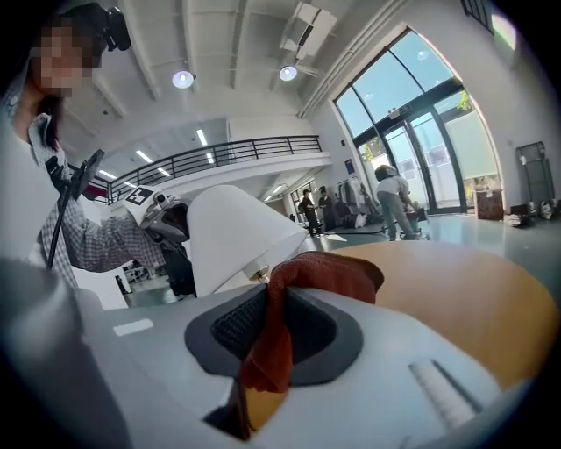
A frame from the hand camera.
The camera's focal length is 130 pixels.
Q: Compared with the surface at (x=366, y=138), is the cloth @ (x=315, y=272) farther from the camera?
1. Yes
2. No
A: 2
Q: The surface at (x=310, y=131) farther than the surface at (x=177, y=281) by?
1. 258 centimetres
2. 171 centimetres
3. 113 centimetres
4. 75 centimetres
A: 1
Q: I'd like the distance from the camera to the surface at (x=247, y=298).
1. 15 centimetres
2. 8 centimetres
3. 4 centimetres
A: 2
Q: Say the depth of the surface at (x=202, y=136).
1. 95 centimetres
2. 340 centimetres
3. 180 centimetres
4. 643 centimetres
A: 2
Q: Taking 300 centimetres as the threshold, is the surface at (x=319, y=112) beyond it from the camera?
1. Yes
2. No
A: 1
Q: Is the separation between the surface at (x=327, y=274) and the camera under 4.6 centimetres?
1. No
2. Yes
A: 1
